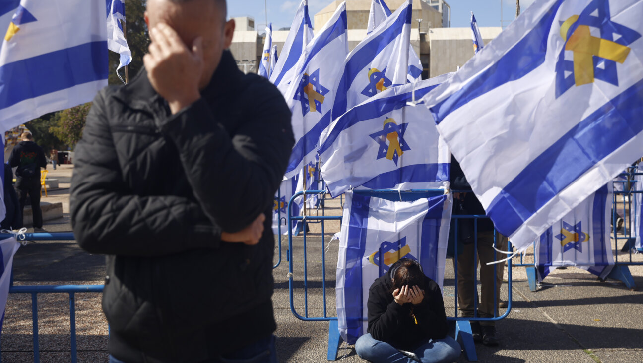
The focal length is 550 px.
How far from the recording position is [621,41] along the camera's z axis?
10.7 ft

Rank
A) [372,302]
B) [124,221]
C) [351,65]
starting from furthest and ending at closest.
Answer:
[351,65] → [372,302] → [124,221]

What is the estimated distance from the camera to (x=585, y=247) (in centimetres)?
613

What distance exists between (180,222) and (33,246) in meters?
9.77

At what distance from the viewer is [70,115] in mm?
35469

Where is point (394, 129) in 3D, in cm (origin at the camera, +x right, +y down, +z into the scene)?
(67, -49, 512)

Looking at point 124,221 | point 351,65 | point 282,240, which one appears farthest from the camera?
point 282,240

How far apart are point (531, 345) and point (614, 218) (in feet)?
10.5

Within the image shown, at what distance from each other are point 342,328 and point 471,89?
227 centimetres

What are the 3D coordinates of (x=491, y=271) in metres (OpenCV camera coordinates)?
(1.52, 0.80, 4.92)

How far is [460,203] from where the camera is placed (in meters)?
4.86

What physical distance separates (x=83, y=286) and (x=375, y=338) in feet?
7.07

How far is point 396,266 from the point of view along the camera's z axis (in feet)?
13.9

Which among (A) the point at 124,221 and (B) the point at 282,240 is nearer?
(A) the point at 124,221

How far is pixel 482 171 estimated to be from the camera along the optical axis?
3.35 metres

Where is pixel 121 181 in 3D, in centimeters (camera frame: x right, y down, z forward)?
(-51, 0, 140)

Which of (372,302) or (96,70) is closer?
(96,70)

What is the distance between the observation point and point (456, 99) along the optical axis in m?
3.37

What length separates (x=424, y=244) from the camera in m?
4.52

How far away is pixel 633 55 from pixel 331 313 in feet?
12.1

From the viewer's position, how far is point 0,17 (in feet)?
10.6

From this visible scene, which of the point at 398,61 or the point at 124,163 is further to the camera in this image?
the point at 398,61

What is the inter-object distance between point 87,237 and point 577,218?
5.88 m
